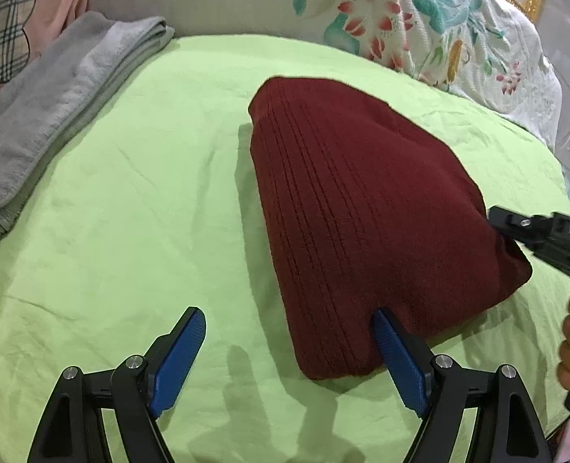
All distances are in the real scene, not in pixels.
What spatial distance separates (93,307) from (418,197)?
0.726 ft

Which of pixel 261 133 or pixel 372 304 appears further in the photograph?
pixel 261 133

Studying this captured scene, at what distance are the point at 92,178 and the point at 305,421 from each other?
266 mm

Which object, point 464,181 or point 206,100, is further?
point 206,100

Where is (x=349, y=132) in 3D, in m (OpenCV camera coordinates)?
(0.046, -0.072, 0.169)

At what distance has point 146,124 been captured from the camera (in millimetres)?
238

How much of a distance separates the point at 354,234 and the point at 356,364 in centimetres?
6.1

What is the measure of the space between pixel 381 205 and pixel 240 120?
0.656 feet

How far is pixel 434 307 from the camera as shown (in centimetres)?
11.8

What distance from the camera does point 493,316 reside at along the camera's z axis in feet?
0.584

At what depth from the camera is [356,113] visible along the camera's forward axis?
20.7 cm

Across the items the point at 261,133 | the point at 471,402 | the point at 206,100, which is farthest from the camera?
the point at 206,100

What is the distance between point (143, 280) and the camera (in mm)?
147

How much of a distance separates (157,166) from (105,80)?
0.206 metres

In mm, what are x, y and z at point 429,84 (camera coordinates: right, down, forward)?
(338, -349, 446)

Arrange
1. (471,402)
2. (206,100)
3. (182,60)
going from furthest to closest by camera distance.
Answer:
(182,60), (206,100), (471,402)

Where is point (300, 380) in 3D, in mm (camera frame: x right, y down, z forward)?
(9, 88, 130)

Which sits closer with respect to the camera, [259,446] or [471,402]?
[471,402]

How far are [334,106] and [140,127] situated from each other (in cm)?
20.9

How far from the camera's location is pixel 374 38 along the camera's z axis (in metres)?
0.381

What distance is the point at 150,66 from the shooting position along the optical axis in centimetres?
29.6

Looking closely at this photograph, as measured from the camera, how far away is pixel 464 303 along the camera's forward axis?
0.128m

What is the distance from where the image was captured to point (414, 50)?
39.0cm
